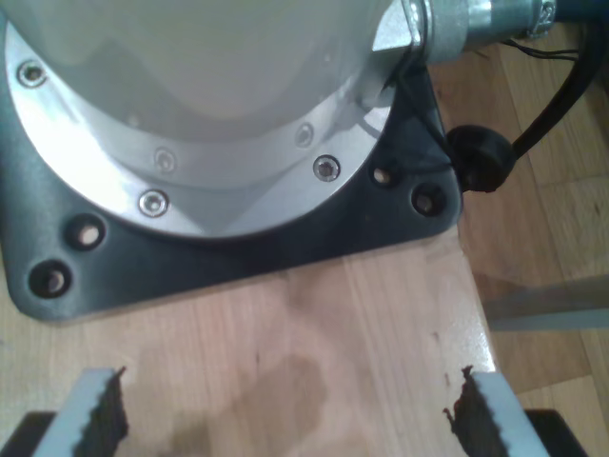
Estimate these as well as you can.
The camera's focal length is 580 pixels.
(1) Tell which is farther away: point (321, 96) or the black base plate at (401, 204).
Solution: black base plate at (401, 204)
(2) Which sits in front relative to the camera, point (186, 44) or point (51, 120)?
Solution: point (186, 44)
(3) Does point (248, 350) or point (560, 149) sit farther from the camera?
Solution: point (560, 149)
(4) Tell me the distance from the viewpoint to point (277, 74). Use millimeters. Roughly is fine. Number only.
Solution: 116
